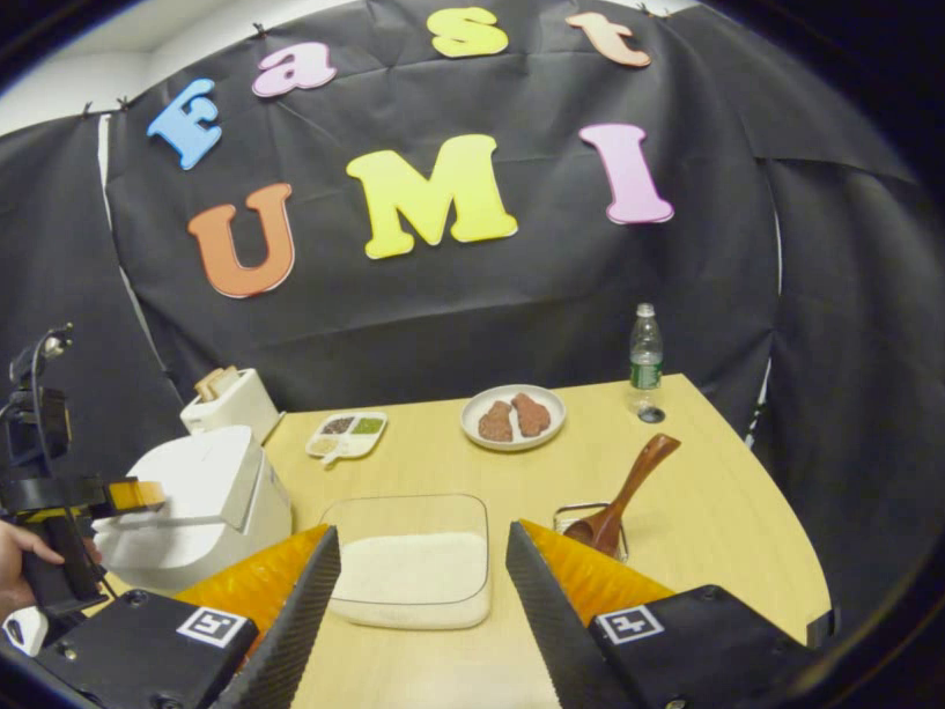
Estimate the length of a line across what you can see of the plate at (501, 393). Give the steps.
Physical size ≈ 20.6 cm
Edges: (460, 418), (565, 418)
Size in pixels = 565 − 460 = 105 px
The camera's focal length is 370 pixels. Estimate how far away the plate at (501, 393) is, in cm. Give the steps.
Depth = focal length × physical size / size in pixels = 370 × 20.6 / 105 = 72.6 cm
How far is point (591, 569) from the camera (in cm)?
9.6
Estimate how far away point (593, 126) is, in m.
0.607
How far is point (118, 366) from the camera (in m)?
0.783
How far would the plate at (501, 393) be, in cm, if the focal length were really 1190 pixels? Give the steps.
Depth = focal length × physical size / size in pixels = 1190 × 20.6 / 105 = 233.5 cm
